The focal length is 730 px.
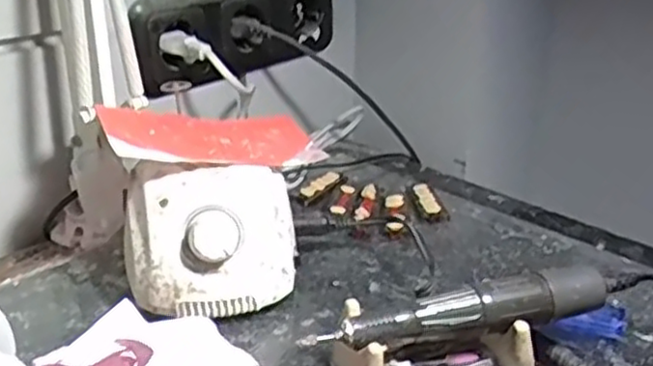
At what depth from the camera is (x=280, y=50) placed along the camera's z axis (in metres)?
0.65

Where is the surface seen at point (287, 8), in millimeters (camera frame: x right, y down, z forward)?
(-36, -160, 671)

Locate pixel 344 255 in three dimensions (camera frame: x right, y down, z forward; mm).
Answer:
(13, 53, 531)

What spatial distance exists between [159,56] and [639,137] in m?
0.79

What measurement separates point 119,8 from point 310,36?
243mm

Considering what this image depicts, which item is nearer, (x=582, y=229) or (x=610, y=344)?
(x=610, y=344)

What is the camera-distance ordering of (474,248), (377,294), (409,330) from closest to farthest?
(409,330) < (377,294) < (474,248)

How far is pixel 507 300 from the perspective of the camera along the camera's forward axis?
390 mm

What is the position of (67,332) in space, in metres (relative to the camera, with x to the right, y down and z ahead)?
(-0.159, 0.092, 0.447)

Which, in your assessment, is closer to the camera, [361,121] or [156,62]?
[156,62]

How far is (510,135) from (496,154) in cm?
9.4

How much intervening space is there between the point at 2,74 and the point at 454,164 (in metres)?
0.41

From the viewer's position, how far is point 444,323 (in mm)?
379

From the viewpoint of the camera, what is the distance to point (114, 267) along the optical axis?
50.6cm

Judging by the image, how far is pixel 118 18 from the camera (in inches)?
19.27

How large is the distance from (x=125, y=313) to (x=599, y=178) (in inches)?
39.62

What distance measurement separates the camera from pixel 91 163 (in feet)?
1.60

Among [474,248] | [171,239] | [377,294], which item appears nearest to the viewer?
[171,239]

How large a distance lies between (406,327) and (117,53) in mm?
272

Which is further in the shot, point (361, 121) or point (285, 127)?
point (361, 121)

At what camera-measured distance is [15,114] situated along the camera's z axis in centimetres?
52.1

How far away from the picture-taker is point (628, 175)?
1.22 metres

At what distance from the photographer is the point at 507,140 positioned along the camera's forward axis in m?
1.17
